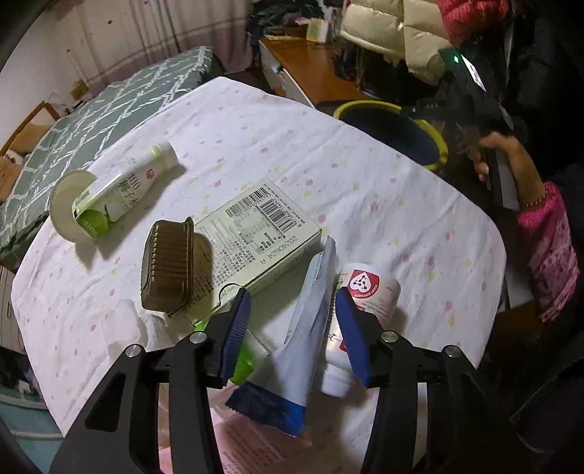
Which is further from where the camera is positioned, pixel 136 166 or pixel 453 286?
pixel 136 166

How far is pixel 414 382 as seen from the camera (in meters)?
0.050

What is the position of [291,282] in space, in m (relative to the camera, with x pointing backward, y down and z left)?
(-0.178, 0.033, -0.002)

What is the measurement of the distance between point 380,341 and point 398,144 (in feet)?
1.718

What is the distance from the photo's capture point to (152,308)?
140mm

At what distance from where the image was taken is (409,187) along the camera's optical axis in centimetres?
22.0

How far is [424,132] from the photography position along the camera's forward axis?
38.3 cm

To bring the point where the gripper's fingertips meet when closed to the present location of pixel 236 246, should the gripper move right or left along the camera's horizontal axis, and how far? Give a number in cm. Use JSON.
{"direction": "left", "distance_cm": 3.8}

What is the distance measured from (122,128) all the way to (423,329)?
45.02 inches

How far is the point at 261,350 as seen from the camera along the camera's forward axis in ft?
0.389

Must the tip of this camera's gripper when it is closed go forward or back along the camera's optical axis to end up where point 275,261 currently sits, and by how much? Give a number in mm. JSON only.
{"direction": "forward", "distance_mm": 24}

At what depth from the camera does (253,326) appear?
163mm

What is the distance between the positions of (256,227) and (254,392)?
115 millimetres

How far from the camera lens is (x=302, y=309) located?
0.396ft

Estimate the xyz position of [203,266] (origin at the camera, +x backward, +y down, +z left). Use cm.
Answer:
(-15.5, 1.9, 6.3)

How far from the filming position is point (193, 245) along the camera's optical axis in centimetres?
14.7

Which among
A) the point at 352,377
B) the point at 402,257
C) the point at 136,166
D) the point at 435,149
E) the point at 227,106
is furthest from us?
the point at 435,149

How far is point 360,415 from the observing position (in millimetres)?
124

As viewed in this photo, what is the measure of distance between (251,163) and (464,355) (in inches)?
10.09

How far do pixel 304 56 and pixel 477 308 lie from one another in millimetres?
1353

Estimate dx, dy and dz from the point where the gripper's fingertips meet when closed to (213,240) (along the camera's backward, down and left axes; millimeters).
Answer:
(-34, -35, 58)

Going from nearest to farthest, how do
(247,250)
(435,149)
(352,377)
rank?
(352,377), (247,250), (435,149)

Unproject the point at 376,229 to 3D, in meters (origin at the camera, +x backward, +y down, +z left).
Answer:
(-0.197, -0.010, -0.080)

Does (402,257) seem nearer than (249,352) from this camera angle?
No

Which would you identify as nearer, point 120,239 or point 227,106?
point 120,239

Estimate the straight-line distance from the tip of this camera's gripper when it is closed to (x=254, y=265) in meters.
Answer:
0.038

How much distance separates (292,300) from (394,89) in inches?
25.10
